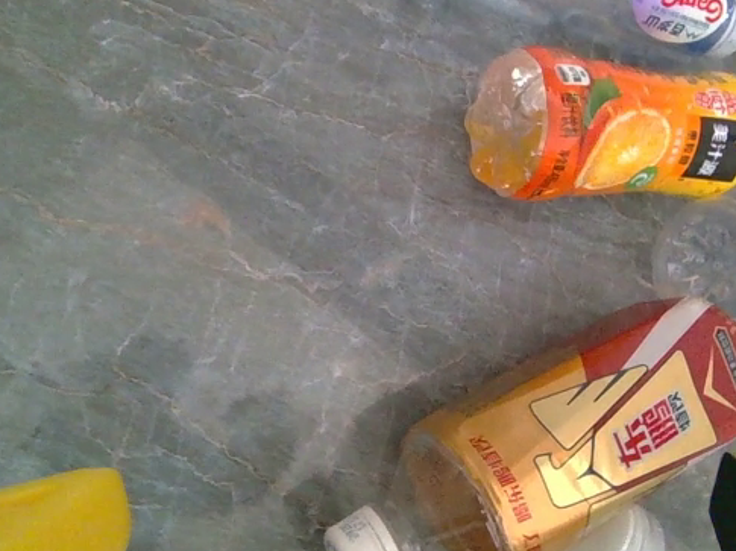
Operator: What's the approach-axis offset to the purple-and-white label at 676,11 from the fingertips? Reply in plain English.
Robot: Along where the gripper points, the separation between its tips and the purple-and-white label at 676,11 is 24.4 cm.
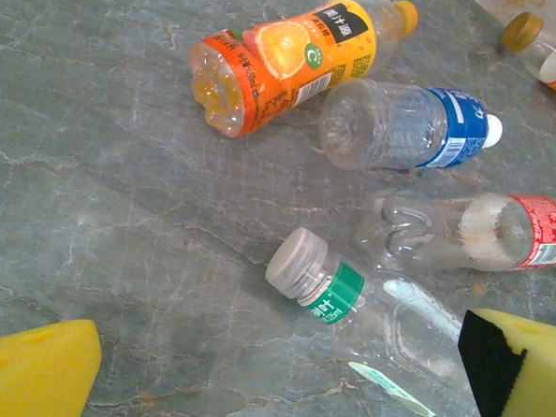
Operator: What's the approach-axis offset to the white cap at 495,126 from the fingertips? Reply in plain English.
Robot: Along where the gripper points, the separation between its tips and the white cap at 495,126 is 23.7 cm.
